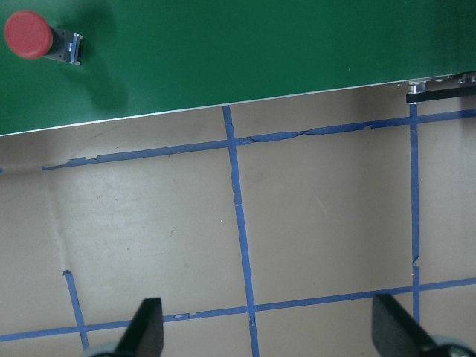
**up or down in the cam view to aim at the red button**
up

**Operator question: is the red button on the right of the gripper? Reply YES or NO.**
NO

